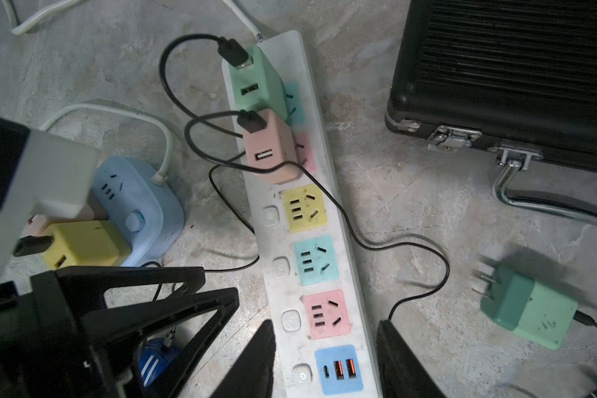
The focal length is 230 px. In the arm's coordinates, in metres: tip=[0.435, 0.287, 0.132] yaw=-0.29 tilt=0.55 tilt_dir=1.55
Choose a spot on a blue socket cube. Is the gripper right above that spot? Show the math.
Blue socket cube: pixel (140, 199)
Where the gripper would land: (342, 278)
Offset right in the picture ~ -0.194 m
Offset up in the picture ~ 0.062 m
Picture right, in the arm's axes = (cos(yaw), sin(yaw)) = (cos(-0.29), sin(-0.29)) = (0.958, -0.286)
Picture up, in the arm's axes = (-sin(yaw), cos(yaw)) = (0.286, 0.958)
Move = offset right * picture right + offset up * picture up = -0.194 * (0.958, -0.286) + 0.062 * (0.286, 0.958) = (-0.168, 0.115) m
New position = tip + move = (0.435, 0.287) + (-0.168, 0.115) = (0.267, 0.402) m
Length of the move = sqrt((-0.168)**2 + 0.115**2) = 0.204 m
Lined up (within 0.02 m)? 0.204 >= 0.02, so no
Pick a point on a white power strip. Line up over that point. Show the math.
White power strip: pixel (272, 241)
Where the gripper would land: (342, 278)
Offset right in the picture ~ -0.059 m
Offset up in the picture ~ 0.026 m
Picture right, in the arm's axes = (cos(yaw), sin(yaw)) = (cos(-0.29), sin(-0.29)) = (0.958, -0.286)
Picture up, in the arm's axes = (-sin(yaw), cos(yaw)) = (0.286, 0.958)
Move = offset right * picture right + offset up * picture up = -0.059 * (0.958, -0.286) + 0.026 * (0.286, 0.958) = (-0.049, 0.042) m
New position = tip + move = (0.435, 0.287) + (-0.049, 0.042) = (0.386, 0.329) m
Length of the move = sqrt((-0.049)**2 + 0.042**2) = 0.065 m
Lined up already (within 0.02 m)? 0.065 >= 0.02, so no
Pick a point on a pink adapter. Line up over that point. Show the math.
Pink adapter: pixel (272, 149)
Where the gripper would land: (342, 278)
Offset right in the picture ~ -0.042 m
Offset up in the picture ~ 0.088 m
Picture right, in the arm's axes = (cos(yaw), sin(yaw)) = (cos(-0.29), sin(-0.29)) = (0.958, -0.286)
Picture up, in the arm's axes = (-sin(yaw), cos(yaw)) = (0.286, 0.958)
Move = offset right * picture right + offset up * picture up = -0.042 * (0.958, -0.286) + 0.088 * (0.286, 0.958) = (-0.015, 0.096) m
New position = tip + move = (0.435, 0.287) + (-0.015, 0.096) = (0.420, 0.383) m
Length of the move = sqrt((-0.015)**2 + 0.096**2) = 0.097 m
Lined up already (within 0.02 m)? 0.097 >= 0.02, so no
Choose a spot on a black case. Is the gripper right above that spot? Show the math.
Black case: pixel (520, 71)
Where the gripper would land: (342, 278)
Offset right in the picture ~ 0.113 m
Offset up in the picture ~ 0.130 m
Picture right, in the arm's axes = (cos(yaw), sin(yaw)) = (cos(-0.29), sin(-0.29)) = (0.958, -0.286)
Picture up, in the arm's axes = (-sin(yaw), cos(yaw)) = (0.286, 0.958)
Move = offset right * picture right + offset up * picture up = 0.113 * (0.958, -0.286) + 0.130 * (0.286, 0.958) = (0.145, 0.092) m
New position = tip + move = (0.435, 0.287) + (0.145, 0.092) = (0.580, 0.379) m
Length of the move = sqrt(0.145**2 + 0.092**2) = 0.172 m
Lined up (within 0.02 m)? 0.172 >= 0.02, so no
